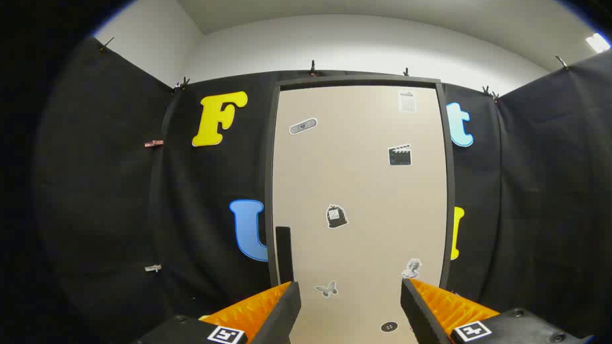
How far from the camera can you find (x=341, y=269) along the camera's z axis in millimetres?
358

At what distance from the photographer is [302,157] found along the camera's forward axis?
1.337ft

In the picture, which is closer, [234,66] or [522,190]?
[522,190]

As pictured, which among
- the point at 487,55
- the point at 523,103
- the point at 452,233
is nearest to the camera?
the point at 452,233

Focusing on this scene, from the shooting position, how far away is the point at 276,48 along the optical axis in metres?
0.994

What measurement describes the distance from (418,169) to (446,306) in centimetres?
31.0

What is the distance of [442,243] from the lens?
313mm

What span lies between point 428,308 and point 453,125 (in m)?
0.970

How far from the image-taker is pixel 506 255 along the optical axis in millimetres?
581

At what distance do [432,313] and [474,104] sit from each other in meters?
1.137

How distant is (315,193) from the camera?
1.282 ft

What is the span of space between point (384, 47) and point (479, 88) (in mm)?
571

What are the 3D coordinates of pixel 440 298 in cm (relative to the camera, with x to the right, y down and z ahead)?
(7.4, 8.4, 8.7)

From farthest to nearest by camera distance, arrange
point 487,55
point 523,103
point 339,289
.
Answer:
point 487,55, point 523,103, point 339,289

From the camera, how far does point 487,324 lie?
0.043 metres

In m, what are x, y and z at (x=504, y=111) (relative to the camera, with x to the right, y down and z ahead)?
(0.941, -0.385, 0.699)

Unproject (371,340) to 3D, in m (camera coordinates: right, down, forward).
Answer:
(0.119, 0.425, 0.324)

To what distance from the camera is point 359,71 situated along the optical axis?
2.960 ft

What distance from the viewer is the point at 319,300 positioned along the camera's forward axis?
0.361 meters

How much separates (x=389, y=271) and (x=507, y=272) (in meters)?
0.804

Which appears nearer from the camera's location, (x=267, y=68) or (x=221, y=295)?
(x=221, y=295)

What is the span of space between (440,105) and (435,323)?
16.57 inches

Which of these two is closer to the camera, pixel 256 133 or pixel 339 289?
pixel 339 289
